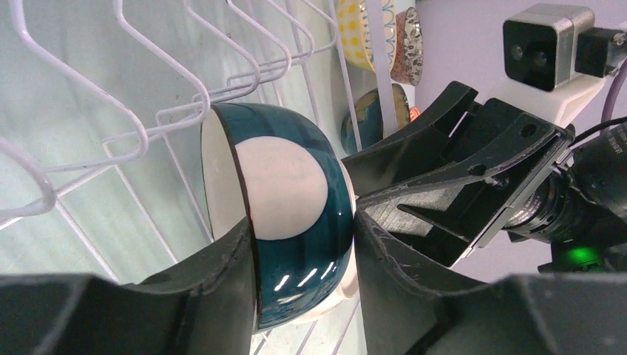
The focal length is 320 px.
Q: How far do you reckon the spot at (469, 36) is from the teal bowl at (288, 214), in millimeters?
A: 751
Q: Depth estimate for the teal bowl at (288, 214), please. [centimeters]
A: 12.2
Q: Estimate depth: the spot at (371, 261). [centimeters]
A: 10.6
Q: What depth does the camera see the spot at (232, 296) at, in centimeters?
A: 8.2
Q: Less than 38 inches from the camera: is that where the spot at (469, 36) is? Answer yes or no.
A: yes
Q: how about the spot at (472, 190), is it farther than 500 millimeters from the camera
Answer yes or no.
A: no
